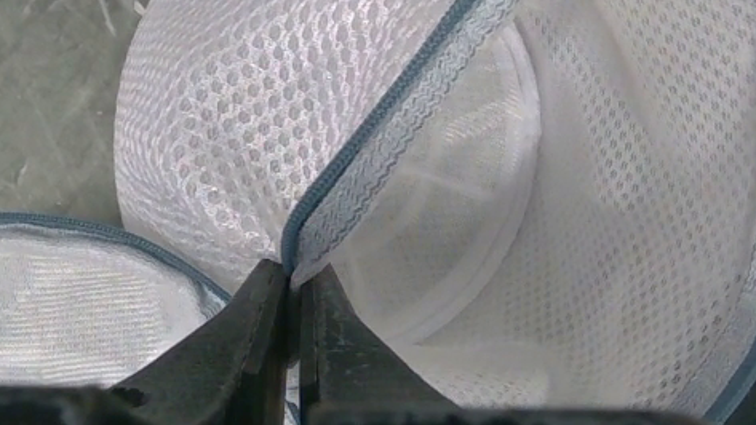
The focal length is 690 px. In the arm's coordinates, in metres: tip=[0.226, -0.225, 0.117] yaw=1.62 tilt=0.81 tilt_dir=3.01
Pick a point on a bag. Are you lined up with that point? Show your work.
Bag: at (291, 59)
Where the gripper would land if it went straight down: (256, 208)
Gap right in the picture: about -0.003 m
Gap up in the picture: about 0.044 m
Picture right, in the arm's axes = (cos(yaw), sin(yaw)) = (cos(1.62), sin(1.62)) = (-0.049, 0.999)
Picture up, in the arm's axes = (-sin(yaw), cos(yaw)) = (-0.999, -0.049)
Move = gap right * picture right + gap up * picture up = -0.003 * (-0.049, 0.999) + 0.044 * (-0.999, -0.049) = (-0.044, -0.005) m
New position = tip + move = (0.226, -0.225) + (-0.044, -0.005) = (0.182, -0.230) m
Distance to move = sqrt((-0.044)^2 + (-0.005)^2) = 0.044 m
Lined up (within 0.02 m)? 0.044 >= 0.02, so no
